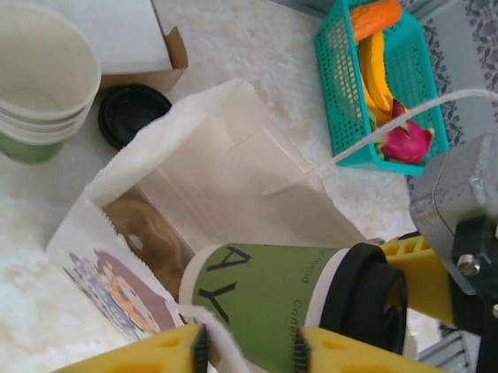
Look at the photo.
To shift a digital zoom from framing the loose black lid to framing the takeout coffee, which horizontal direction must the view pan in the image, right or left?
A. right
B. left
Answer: A
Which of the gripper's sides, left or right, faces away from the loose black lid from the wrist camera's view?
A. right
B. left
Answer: A
